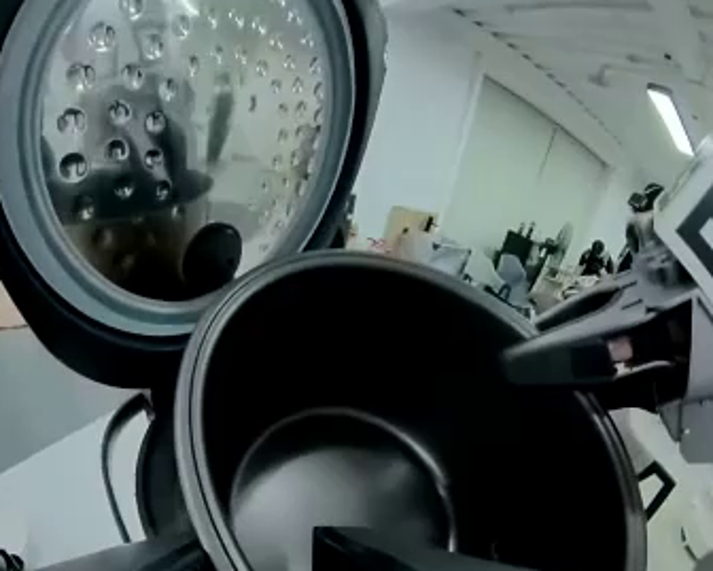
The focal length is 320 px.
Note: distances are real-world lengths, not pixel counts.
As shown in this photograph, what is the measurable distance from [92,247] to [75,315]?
3.2 centimetres

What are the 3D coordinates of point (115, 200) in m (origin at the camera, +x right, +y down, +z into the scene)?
(-0.103, -0.045, 0.120)

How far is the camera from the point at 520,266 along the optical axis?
3.730 m

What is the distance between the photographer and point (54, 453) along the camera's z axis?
240mm

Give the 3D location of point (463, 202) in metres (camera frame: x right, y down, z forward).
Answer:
(1.201, -0.938, 3.754)

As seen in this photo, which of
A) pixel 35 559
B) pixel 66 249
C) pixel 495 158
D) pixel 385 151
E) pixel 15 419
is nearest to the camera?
pixel 66 249

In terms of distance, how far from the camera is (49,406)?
951mm

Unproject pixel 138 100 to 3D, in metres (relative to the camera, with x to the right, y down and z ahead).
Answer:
(-0.084, -0.084, 0.112)

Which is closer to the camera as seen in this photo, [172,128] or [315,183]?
[172,128]

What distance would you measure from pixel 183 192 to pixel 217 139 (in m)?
0.034

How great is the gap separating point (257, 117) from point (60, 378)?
68.89 inches

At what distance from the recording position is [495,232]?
165.25 inches

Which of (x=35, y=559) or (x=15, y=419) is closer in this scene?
(x=35, y=559)

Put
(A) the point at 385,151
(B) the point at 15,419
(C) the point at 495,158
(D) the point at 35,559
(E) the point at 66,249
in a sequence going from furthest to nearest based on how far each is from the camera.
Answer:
(C) the point at 495,158 → (A) the point at 385,151 → (B) the point at 15,419 → (D) the point at 35,559 → (E) the point at 66,249

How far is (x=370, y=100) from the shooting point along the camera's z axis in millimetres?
242

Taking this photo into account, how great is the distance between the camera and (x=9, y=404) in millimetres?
852

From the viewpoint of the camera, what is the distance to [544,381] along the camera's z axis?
0.170 meters

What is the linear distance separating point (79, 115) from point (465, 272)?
11.315ft

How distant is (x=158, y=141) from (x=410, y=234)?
3.277 m

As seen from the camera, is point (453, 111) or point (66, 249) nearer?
point (66, 249)

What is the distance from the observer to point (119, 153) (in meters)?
0.114

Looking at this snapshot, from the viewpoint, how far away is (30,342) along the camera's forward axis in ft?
3.996

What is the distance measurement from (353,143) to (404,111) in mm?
3072
